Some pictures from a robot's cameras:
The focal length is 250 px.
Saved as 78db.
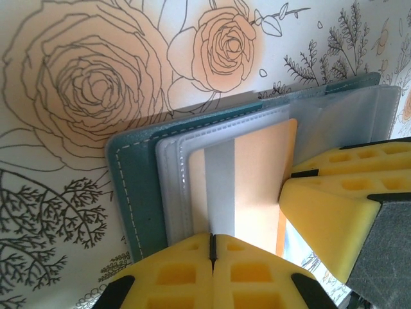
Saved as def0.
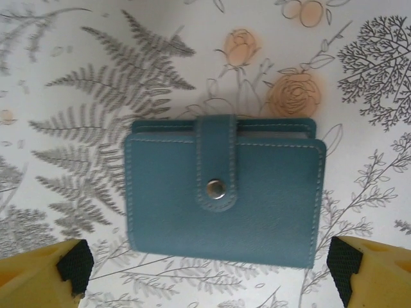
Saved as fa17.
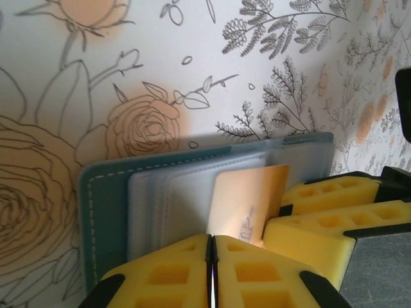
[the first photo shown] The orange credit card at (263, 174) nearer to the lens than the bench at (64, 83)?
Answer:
no
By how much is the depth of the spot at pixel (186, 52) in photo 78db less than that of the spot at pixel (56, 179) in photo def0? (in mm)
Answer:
96
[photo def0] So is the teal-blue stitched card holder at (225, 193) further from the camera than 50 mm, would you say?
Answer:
yes
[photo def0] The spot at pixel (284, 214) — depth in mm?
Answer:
125
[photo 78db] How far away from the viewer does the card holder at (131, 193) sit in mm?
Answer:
76
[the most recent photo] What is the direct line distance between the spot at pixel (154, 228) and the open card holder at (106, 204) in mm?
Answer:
18
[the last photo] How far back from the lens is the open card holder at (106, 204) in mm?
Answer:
73
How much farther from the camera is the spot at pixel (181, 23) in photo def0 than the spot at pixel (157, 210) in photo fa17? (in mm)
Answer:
57
